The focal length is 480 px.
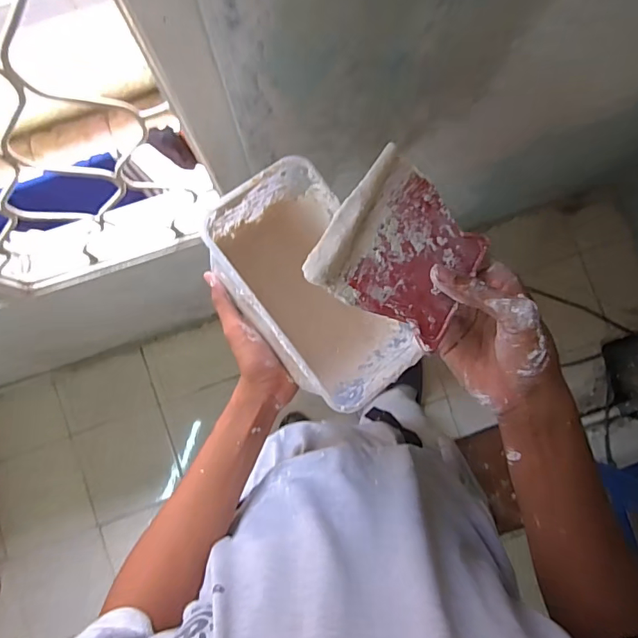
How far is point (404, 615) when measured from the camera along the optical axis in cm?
27.7

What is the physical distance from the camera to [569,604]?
0.377 meters

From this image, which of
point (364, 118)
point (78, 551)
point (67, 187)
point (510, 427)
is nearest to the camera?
point (510, 427)

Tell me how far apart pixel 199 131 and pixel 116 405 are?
1289 millimetres

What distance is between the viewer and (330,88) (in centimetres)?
53.8

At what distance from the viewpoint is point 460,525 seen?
0.464 metres

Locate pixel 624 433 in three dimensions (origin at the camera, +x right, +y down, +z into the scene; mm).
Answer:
(1018, 382, 1602)

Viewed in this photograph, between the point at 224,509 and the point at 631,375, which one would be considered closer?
the point at 224,509

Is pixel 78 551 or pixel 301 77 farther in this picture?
pixel 78 551

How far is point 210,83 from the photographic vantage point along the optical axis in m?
0.453

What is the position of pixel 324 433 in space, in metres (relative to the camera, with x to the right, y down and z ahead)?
(0.007, 0.147, 0.615)

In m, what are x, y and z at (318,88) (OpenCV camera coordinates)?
(0.000, -0.253, 0.529)

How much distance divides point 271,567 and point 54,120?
196.4 centimetres

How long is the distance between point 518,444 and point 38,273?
852mm

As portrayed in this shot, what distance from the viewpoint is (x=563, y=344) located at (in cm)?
160.3

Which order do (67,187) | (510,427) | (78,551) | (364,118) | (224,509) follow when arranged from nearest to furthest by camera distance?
(510,427) < (224,509) < (364,118) < (67,187) < (78,551)

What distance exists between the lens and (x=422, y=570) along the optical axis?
1.059ft

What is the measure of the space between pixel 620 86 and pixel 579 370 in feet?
3.056

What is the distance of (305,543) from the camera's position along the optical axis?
1.223 ft

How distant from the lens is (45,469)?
1.604m

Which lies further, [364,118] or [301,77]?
[364,118]

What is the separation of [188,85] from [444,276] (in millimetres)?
303

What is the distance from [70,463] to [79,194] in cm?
98.0
